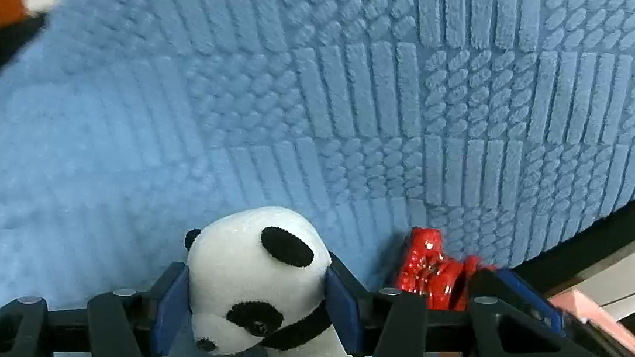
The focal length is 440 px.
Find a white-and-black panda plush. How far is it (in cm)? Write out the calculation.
Location: (256, 267)
Edge pixels: (192, 330), (324, 289)
Apparent span = sqrt((324 - 192)**2 + (330 - 289)**2) = 138 px
Actual span ~ 4.6 cm
Depth = focal length * actual span / apparent span = 440 * 4.6 / 138 = 14.7 cm
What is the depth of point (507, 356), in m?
0.068
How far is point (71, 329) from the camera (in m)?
0.092
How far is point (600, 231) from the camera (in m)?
0.242
